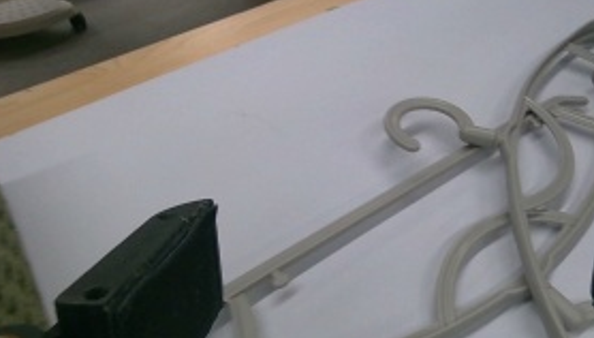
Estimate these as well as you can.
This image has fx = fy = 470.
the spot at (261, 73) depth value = 42.5 centimetres
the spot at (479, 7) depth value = 48.6 centimetres
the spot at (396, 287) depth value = 25.8 centimetres
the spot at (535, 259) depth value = 24.8 centimetres
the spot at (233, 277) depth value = 27.6 centimetres
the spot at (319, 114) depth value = 37.8 centimetres
